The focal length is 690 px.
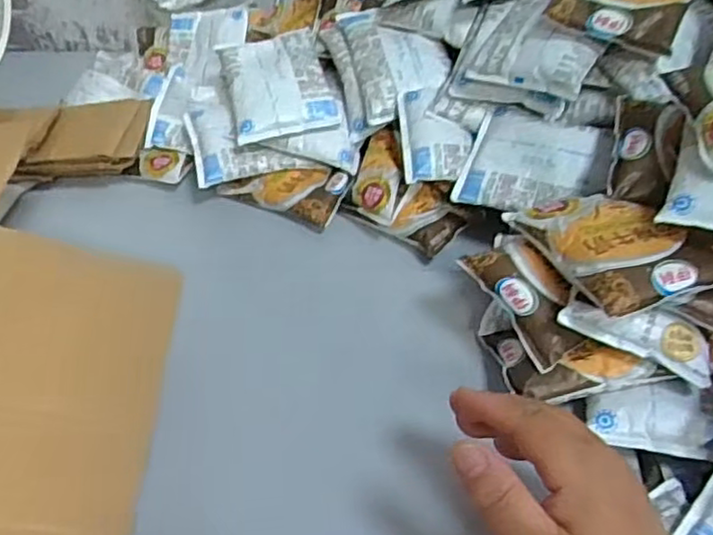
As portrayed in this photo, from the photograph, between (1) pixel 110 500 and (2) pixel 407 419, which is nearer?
(1) pixel 110 500

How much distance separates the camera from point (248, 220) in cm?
64.8

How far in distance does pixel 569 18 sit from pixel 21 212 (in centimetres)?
51.8

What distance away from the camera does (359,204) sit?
0.62 m

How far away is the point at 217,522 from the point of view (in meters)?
0.43

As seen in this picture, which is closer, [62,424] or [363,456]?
[62,424]

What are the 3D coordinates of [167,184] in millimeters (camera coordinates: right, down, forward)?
(-185, -81, 673)

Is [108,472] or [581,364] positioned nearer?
[108,472]

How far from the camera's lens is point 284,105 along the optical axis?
636mm

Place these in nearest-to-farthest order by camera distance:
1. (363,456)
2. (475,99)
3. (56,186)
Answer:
(363,456), (475,99), (56,186)

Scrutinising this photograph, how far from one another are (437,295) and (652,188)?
0.18 meters

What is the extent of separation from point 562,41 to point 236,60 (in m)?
0.30

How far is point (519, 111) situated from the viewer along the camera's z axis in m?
0.57

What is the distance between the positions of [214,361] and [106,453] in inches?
6.31

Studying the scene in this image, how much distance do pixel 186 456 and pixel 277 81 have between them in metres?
0.35

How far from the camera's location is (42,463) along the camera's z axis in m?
0.37

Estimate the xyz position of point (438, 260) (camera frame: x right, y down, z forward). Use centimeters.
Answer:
(6.9, -0.6, 58.6)

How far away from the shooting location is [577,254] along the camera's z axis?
438 mm

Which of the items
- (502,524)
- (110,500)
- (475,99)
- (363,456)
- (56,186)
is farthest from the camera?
(56,186)

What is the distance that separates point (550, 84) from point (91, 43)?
64.6cm

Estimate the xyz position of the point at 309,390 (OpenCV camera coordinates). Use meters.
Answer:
(-0.035, 0.091, 0.512)

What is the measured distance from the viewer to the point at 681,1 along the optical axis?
0.52 metres

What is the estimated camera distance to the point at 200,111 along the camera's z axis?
2.212 feet
